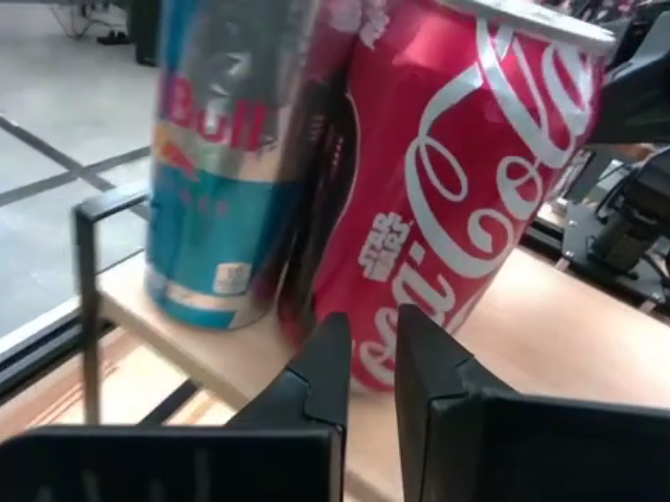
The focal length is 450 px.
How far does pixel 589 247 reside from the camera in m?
0.618

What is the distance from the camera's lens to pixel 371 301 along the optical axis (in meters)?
0.133

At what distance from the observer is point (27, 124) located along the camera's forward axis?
207.3 cm

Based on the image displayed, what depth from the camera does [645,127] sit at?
0.713 feet

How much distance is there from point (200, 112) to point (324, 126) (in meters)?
0.036

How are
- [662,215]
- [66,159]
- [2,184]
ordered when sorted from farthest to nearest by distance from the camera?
[66,159]
[2,184]
[662,215]

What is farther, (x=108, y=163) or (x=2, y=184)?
(x=108, y=163)

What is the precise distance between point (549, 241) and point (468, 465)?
625 millimetres

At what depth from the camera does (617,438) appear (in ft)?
0.125

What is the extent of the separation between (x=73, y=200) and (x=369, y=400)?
192.1 cm

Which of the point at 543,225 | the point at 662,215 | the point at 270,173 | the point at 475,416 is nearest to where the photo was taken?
the point at 475,416

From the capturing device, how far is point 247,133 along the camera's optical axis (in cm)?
12.2

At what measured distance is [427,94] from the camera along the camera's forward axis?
0.107 meters

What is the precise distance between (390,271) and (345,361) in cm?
5.4

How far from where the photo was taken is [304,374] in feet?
0.234

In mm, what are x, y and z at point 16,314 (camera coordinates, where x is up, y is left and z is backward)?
(-187, 938, -1265)

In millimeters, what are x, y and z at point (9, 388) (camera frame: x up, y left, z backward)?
(-84, 199, -262)

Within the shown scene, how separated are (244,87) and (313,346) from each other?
0.070 metres

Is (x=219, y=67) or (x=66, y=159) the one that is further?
(x=66, y=159)

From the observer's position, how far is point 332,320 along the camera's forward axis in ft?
0.320

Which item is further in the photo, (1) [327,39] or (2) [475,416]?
(1) [327,39]

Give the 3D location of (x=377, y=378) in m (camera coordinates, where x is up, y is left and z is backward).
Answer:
(-0.042, -0.014, -0.149)

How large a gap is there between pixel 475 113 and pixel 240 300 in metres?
0.099
